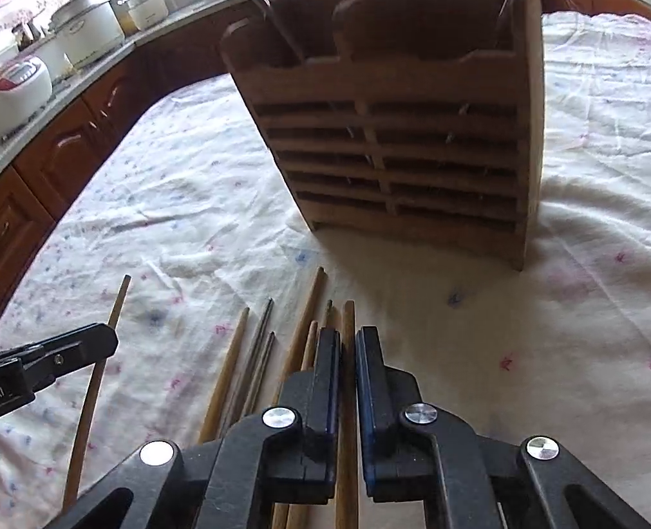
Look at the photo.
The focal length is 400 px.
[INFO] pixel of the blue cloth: Blue cloth not visible.
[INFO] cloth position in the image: (189, 336)
